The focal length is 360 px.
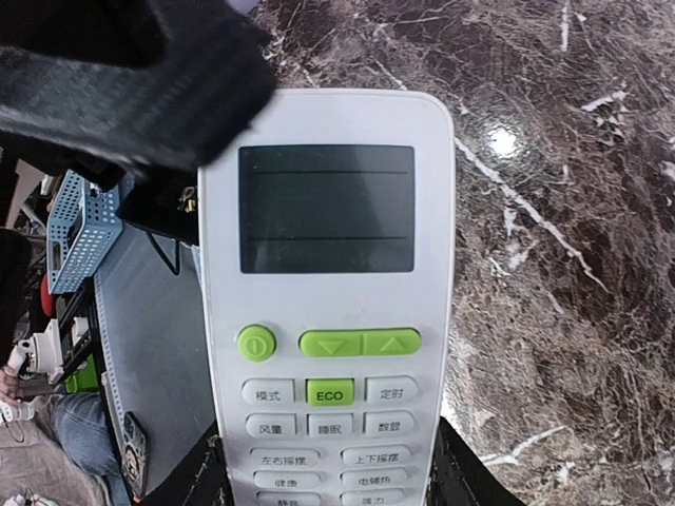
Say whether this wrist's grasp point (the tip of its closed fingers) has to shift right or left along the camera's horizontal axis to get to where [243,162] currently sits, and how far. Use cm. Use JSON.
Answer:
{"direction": "left", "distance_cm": 1.8}

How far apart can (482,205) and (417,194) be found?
200 millimetres

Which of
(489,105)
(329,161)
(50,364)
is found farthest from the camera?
(50,364)

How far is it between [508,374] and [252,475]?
8.11 inches

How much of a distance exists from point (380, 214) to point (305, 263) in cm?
1.9

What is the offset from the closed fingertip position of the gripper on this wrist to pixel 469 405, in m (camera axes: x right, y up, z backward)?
(0.104, -0.059, -0.142)

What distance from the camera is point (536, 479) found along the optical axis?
0.20 m

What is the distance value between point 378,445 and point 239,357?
0.131 ft

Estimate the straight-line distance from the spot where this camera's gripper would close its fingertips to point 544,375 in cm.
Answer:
19.0

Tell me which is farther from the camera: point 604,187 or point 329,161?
point 604,187

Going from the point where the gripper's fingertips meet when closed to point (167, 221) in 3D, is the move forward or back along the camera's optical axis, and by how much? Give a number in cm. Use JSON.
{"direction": "forward", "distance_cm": 3.0}

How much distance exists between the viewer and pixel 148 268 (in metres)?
0.51

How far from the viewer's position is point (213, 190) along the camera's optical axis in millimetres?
73

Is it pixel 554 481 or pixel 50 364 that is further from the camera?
pixel 50 364

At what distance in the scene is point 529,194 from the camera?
22.8cm

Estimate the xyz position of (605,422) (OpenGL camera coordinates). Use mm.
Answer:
(189, -114, -176)

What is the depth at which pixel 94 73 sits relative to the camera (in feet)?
0.12

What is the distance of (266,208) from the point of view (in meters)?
0.07

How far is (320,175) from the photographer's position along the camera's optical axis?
0.240 feet

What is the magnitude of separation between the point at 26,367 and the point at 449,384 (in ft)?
3.16

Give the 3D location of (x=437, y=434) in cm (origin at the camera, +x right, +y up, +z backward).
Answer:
(2.8, -4.6, -8.1)

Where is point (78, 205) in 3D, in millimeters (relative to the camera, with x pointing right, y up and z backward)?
(-585, 114, -706)

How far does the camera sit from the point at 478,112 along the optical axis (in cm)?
25.4

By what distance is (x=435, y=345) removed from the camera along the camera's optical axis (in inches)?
3.03

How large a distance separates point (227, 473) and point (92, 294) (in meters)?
0.74

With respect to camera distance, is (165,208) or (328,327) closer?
(328,327)

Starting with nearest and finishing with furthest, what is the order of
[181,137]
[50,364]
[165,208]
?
[181,137] < [165,208] < [50,364]
